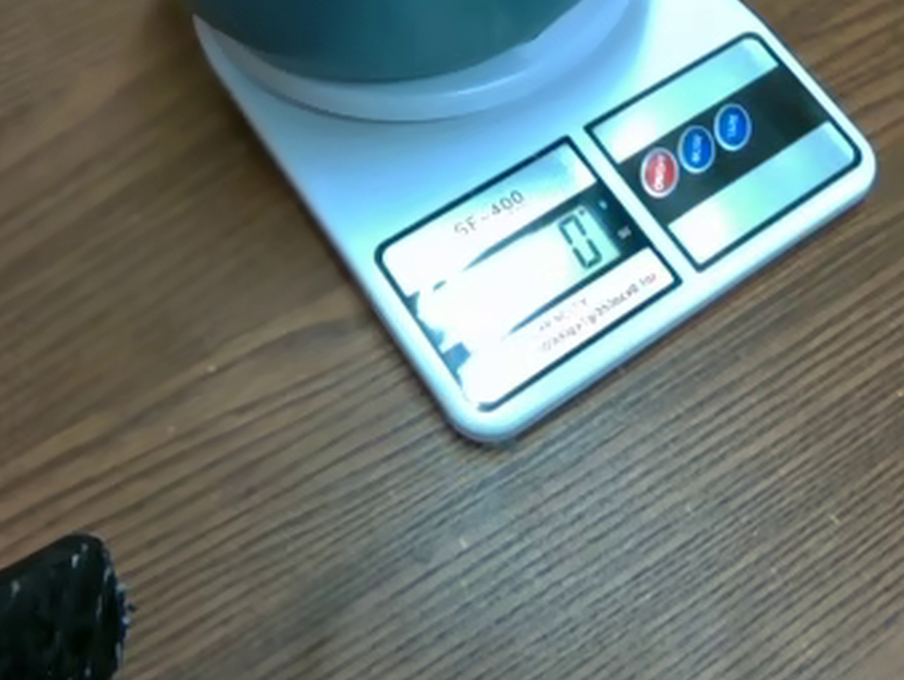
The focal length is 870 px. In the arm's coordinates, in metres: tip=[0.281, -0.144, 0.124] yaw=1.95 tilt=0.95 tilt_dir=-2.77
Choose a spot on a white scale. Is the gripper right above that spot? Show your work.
White scale: at (552, 194)
Where the gripper would land: (536, 675)
Error right in the image ~ 0.002 m
Error up in the image ~ 0.125 m
Image right, in the arm's axes = (cos(yaw), sin(yaw)) = (cos(1.95), sin(1.95)) = (-0.370, 0.929)
Image up, in the arm's axes = (-sin(yaw), cos(yaw)) = (-0.929, -0.370)
Move = error right * image right + error up * image up = 0.002 * (-0.370, 0.929) + 0.125 * (-0.929, -0.370) = (-0.117, -0.044) m
Target = tip + move = (0.281, -0.144) + (-0.117, -0.044) = (0.164, -0.188) m
Distance to move = sqrt((-0.117)**2 + (-0.044)**2) = 0.125 m
Lined up (within 0.02 m)? 0.125 >= 0.02, so no
